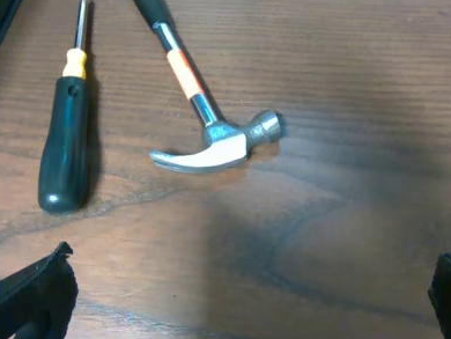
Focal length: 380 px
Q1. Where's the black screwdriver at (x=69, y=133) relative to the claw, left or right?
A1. Left, no doubt.

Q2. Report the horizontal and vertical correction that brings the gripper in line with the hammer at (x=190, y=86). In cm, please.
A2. 3.4 centimeters left and 1.6 centimeters up, roughly.

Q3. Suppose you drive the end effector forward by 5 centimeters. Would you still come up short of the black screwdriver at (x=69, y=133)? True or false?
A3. true

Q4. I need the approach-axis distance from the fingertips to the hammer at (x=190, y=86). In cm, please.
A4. It's 13.3 centimeters.

